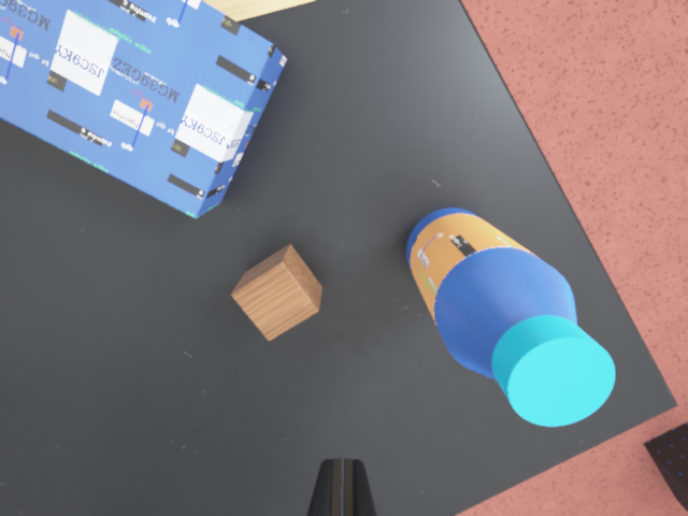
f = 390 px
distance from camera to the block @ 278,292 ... 20.2 cm
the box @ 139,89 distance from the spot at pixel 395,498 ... 31.0 cm
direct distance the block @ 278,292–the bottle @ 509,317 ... 11.7 cm
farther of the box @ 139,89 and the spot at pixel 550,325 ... the box @ 139,89
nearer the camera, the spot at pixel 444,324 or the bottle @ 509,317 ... the bottle @ 509,317
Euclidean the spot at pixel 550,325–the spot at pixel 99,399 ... 28.3 cm
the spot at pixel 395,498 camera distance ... 29.3 cm
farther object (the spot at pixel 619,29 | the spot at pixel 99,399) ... the spot at pixel 619,29
